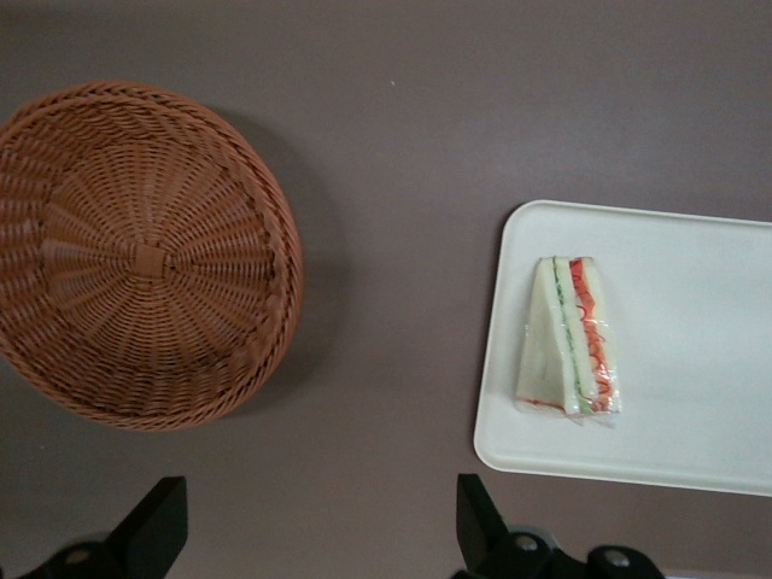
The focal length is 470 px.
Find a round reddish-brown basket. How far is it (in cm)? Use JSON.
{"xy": [151, 265], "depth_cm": 42.8}
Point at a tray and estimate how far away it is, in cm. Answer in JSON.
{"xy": [688, 278], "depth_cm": 43.2}
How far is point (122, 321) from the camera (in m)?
0.439
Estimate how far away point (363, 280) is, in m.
0.441
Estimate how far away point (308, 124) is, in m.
0.416
